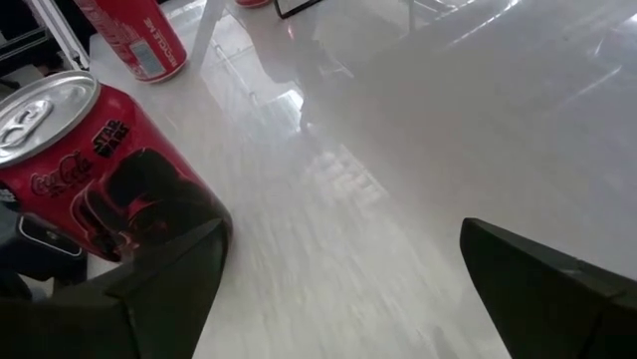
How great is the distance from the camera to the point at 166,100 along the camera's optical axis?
0.339 meters

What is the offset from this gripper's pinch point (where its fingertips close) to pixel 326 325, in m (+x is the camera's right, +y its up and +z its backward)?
(-0.006, -0.058, -0.061)

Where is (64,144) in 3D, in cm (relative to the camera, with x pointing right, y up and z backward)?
(-9.1, 1.3, -11.4)

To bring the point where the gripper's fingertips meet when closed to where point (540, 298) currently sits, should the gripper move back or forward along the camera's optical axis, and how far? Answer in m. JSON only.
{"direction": "back", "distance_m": 0.033}

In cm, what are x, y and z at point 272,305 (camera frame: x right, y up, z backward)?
(-2.7, -7.1, -18.4)

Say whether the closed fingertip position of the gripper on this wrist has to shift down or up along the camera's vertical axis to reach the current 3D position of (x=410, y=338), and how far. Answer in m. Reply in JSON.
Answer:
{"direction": "down", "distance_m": 0.059}

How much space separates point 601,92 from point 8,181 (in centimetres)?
32.5

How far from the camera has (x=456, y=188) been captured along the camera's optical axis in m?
0.200

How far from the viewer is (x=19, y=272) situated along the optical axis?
7.91 inches

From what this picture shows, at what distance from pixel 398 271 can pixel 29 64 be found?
615 mm

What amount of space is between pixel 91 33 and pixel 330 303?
57.0cm

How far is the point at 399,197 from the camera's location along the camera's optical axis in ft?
0.675

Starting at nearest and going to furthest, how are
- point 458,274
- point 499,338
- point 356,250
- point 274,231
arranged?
point 499,338, point 458,274, point 356,250, point 274,231

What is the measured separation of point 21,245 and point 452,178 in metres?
0.266

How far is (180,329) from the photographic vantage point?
0.074m

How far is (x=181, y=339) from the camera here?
7.5cm

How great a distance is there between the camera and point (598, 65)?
0.762 ft

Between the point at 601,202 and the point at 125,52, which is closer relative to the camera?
the point at 601,202

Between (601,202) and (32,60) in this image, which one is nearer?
(601,202)

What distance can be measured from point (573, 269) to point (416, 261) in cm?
11.2

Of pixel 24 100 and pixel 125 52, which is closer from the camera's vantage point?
pixel 24 100

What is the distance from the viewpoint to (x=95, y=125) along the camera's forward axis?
12.1 centimetres

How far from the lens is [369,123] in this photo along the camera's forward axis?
251 millimetres

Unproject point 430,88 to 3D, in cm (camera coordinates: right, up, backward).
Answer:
(8.9, 7.3, -25.8)

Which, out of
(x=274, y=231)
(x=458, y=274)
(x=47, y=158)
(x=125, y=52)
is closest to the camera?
(x=47, y=158)

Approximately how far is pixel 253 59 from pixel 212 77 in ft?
0.157

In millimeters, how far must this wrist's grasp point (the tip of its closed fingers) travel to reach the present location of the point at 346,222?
95
